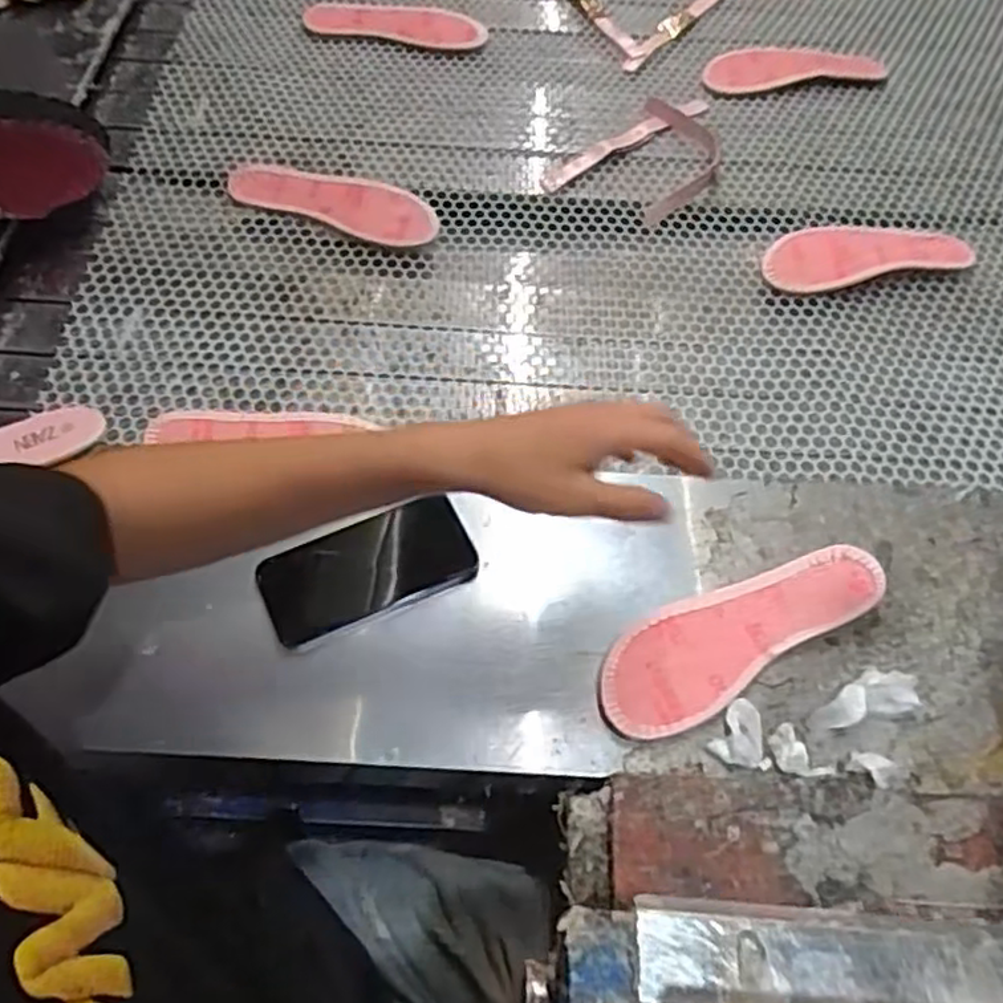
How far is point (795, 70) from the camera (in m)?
1.051
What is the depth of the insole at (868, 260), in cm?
89.9
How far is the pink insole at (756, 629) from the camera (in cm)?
61.9
